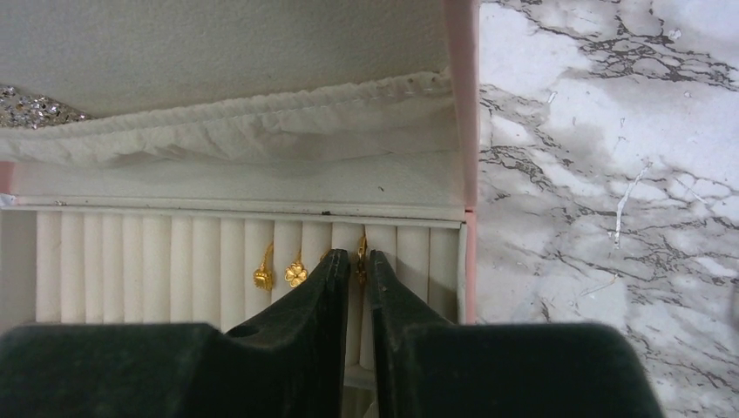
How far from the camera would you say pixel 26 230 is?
0.625 ft

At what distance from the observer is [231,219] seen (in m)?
0.165

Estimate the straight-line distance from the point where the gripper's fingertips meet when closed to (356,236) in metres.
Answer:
0.009

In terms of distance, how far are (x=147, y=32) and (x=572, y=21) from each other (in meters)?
0.195

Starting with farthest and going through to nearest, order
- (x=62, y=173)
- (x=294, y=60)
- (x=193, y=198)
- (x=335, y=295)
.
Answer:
(x=62, y=173) → (x=193, y=198) → (x=335, y=295) → (x=294, y=60)

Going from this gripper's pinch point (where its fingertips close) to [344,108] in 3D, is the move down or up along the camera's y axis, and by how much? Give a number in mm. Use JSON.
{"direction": "up", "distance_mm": 44}

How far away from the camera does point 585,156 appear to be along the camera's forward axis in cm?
18.9

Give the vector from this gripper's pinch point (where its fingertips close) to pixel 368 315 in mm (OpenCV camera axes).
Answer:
(4, 22, 0)

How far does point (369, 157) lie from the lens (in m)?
0.134

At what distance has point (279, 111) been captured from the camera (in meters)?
0.097

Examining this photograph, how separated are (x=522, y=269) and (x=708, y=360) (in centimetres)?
9.0

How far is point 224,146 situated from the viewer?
11.0 centimetres

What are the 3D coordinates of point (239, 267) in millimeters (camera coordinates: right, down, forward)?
(-58, 25, 165)

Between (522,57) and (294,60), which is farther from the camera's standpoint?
(522,57)

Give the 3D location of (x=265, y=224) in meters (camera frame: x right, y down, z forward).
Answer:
(-0.045, 0.006, 0.161)

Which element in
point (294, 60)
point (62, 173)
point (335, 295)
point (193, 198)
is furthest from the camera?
point (62, 173)

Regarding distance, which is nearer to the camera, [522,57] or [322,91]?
[322,91]

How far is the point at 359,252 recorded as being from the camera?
15.0 cm

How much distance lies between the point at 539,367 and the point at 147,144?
0.399 feet

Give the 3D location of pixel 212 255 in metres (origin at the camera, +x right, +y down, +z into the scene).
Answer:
(-0.071, 0.020, 0.168)

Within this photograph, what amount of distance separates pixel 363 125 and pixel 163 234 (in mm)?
127

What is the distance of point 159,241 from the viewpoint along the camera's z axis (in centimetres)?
17.6

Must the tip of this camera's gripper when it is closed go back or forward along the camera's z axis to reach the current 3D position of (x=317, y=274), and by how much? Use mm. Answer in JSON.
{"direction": "back", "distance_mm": 36}

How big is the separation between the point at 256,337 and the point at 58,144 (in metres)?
0.109

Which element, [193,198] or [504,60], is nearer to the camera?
[193,198]

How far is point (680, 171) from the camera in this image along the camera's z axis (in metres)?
0.178
